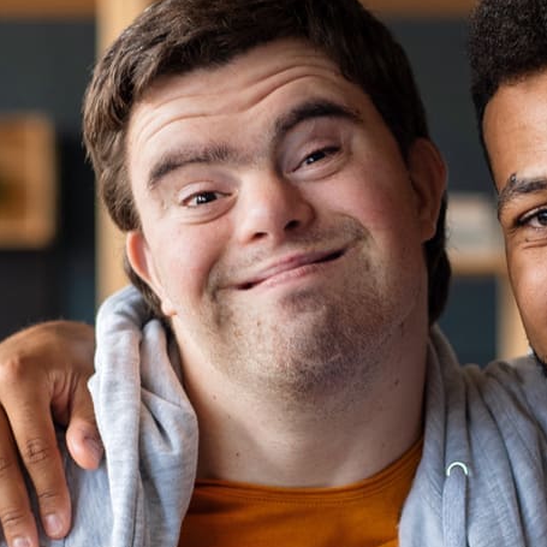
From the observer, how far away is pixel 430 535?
1.27 metres

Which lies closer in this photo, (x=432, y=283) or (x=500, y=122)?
(x=500, y=122)

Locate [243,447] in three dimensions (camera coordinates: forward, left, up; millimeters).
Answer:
(1333, 29, -165)

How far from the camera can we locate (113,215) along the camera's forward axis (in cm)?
151

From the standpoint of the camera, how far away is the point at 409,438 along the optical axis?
54.3 inches

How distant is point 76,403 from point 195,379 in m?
0.12

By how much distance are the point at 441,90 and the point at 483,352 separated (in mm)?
1126

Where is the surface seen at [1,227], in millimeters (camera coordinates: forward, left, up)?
(5827, 1099, 181)

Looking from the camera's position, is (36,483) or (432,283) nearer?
(36,483)

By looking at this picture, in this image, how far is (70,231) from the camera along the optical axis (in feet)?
19.7

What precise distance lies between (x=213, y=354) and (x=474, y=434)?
0.85 feet

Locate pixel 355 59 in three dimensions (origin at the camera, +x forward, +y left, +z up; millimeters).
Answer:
(1383, -80, 206)

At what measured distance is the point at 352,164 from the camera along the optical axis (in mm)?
1340

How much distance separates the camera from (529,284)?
1.26 m

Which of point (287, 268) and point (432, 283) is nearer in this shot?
point (287, 268)

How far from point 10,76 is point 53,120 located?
267 millimetres

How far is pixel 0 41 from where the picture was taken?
241 inches

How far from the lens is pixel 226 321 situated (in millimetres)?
1298

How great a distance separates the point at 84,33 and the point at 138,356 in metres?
4.97

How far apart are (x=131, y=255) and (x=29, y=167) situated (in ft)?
14.9

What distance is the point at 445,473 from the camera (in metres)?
1.31
